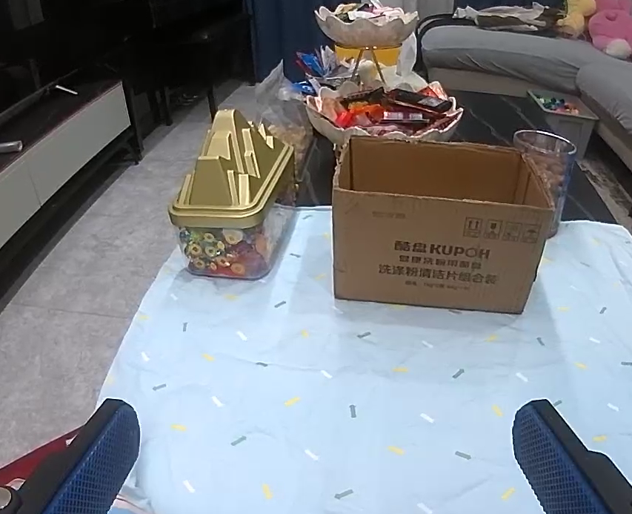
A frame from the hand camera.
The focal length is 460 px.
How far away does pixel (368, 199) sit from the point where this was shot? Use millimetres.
458 mm.
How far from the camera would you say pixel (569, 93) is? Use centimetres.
183.9 cm.
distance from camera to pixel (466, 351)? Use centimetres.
47.5 cm.
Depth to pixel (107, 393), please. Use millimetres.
447 mm.
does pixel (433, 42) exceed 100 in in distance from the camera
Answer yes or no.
No.
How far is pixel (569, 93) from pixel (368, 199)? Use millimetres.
1943 mm.
